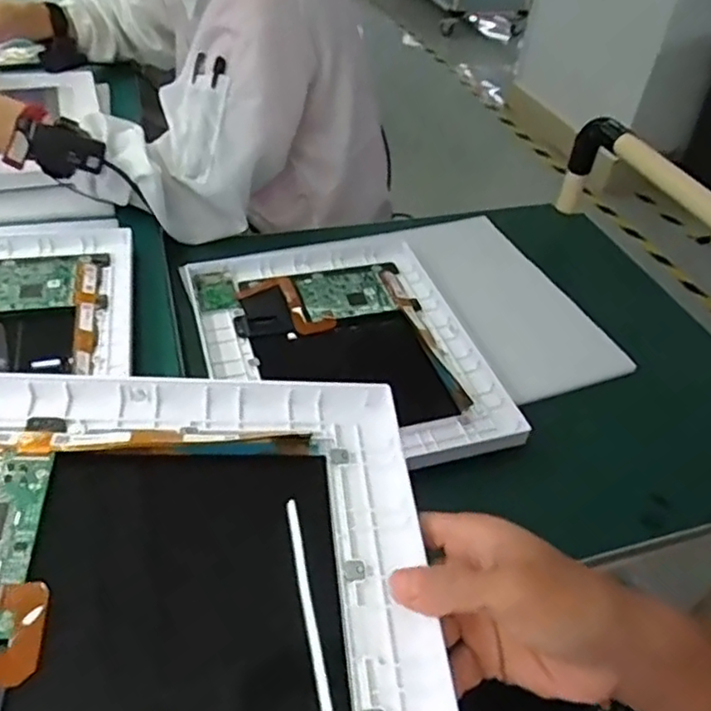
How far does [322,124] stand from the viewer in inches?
31.71

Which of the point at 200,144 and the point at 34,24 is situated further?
the point at 34,24

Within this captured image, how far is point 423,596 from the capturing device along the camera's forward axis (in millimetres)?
301

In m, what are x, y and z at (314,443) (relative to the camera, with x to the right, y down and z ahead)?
(-0.024, 0.052, 0.379)

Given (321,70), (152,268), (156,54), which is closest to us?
(152,268)

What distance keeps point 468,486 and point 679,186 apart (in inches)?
16.31

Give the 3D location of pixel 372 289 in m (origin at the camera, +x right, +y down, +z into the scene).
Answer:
(0.018, -0.071, 0.686)

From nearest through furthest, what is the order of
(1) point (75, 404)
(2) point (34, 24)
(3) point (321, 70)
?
(1) point (75, 404)
(3) point (321, 70)
(2) point (34, 24)

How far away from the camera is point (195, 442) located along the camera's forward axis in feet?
1.161

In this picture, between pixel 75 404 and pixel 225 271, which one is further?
pixel 225 271

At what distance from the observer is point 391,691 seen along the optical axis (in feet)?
0.961

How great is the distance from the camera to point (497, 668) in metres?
0.321

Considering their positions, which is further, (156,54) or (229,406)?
(156,54)

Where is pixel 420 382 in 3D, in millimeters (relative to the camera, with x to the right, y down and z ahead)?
(63, 26, 618)

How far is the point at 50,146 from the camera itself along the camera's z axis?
655mm

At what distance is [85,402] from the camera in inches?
14.45

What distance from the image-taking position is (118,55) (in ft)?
3.298

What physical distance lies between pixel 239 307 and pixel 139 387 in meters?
0.285

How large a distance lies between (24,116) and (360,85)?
408 millimetres

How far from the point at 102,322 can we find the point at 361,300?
0.256 metres

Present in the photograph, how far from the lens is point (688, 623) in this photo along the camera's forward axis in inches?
11.91

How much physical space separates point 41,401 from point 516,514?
1.745ft

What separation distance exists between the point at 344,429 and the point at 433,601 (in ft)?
0.407
